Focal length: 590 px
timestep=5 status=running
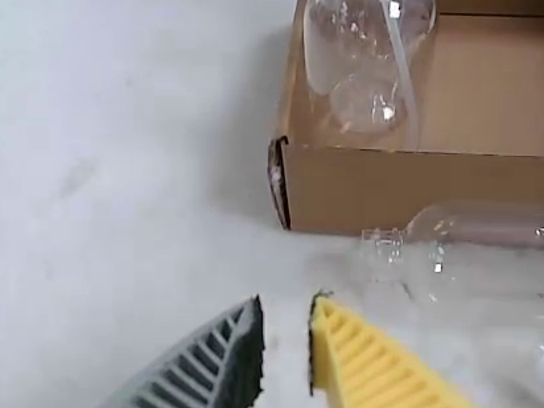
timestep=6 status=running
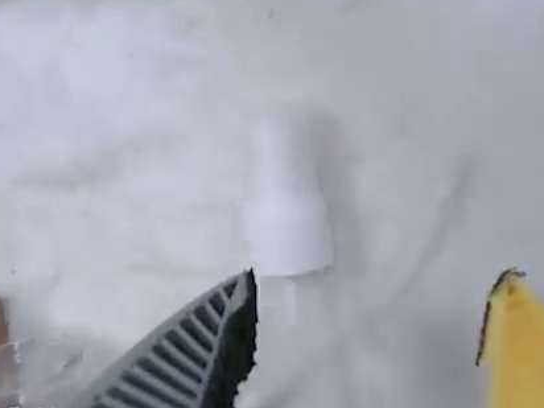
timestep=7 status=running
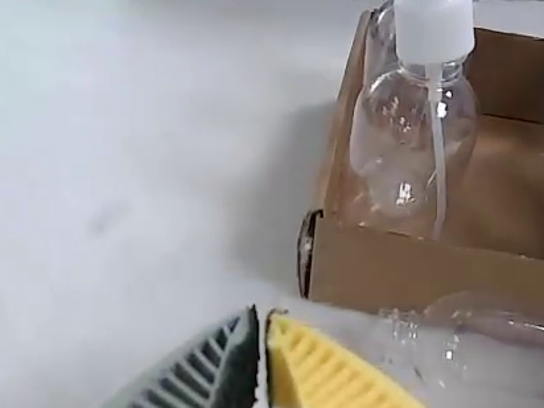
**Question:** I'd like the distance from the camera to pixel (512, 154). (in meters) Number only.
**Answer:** 0.360

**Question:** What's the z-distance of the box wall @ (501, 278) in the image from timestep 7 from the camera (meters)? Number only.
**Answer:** 0.241

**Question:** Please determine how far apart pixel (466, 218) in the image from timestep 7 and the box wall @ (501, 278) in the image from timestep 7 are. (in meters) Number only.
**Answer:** 0.087

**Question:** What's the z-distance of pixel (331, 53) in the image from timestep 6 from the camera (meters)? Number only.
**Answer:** 0.160

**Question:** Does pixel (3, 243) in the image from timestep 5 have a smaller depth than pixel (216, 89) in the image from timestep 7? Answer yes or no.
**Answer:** Yes.

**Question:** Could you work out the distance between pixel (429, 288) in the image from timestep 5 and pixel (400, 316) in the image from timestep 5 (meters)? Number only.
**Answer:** 0.018

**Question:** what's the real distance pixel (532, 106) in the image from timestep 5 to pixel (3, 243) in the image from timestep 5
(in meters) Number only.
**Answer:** 0.270

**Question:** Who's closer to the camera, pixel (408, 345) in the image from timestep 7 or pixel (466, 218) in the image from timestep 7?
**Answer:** pixel (408, 345) in the image from timestep 7

